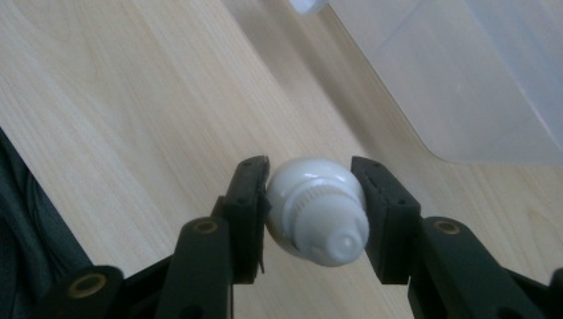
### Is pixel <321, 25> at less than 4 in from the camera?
no

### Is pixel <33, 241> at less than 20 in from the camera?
yes

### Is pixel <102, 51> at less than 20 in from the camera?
yes

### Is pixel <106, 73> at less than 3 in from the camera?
no

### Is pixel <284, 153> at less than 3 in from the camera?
no

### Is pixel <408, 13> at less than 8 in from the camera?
yes

